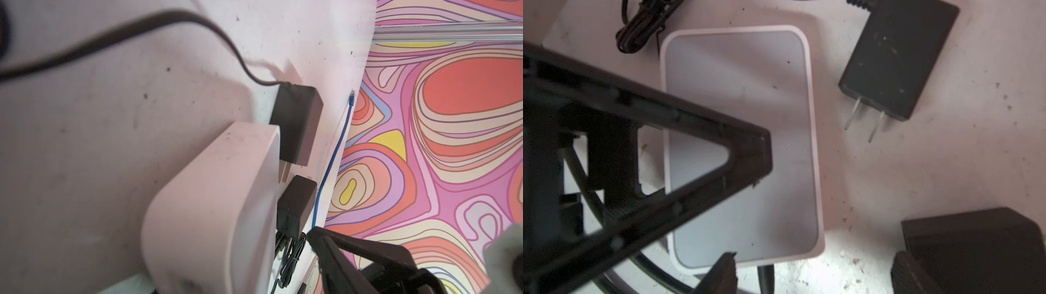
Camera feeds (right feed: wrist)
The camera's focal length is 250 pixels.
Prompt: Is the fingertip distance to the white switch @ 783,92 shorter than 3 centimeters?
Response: no

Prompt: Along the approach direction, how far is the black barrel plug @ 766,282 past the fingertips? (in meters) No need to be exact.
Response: 0.02

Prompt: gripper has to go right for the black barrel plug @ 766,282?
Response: no

